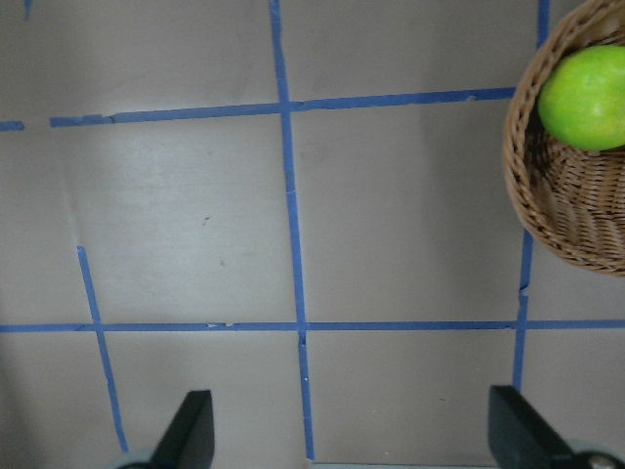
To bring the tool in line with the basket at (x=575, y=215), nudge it right.
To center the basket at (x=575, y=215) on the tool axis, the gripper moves 22.9 cm right and 4.6 cm up.
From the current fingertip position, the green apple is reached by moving 19.4 cm right, 14.0 cm up and 19.6 cm forward.
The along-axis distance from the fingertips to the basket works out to 26.8 cm.
